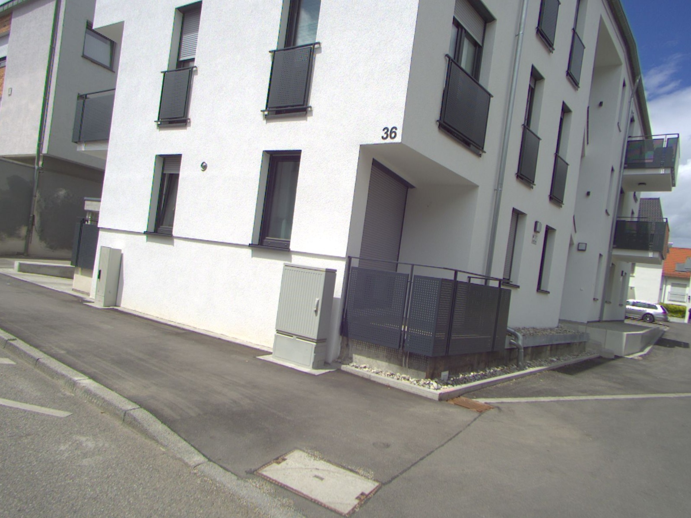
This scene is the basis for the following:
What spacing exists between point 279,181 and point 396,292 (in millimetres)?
3090

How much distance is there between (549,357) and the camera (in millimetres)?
9410

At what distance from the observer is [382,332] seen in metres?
5.99

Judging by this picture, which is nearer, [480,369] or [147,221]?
[480,369]

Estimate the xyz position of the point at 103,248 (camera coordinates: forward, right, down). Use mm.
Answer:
(8817, -5130, -206)

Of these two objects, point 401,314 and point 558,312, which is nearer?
point 401,314

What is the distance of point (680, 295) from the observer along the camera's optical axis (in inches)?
2376

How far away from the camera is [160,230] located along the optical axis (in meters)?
8.71

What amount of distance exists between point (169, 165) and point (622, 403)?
9072 mm

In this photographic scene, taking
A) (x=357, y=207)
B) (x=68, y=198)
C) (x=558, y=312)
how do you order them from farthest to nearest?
(x=68, y=198) → (x=558, y=312) → (x=357, y=207)

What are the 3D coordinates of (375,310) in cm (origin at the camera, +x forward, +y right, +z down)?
(606, 42, 71)

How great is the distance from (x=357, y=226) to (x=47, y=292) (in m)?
7.82

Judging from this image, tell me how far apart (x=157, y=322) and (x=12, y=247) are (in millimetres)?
11470

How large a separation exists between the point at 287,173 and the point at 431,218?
9.52 ft

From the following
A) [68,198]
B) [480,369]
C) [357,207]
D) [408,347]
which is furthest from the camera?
[68,198]

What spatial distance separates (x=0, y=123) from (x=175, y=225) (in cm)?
1570

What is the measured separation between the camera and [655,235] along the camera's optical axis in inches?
619

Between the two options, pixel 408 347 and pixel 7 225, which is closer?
pixel 408 347

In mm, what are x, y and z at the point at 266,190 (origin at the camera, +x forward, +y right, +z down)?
(7357, -1364, -1141)

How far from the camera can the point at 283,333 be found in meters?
6.15

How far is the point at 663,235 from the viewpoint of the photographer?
1562 cm

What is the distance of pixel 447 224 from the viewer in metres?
8.20

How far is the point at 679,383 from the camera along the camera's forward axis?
9.08 metres
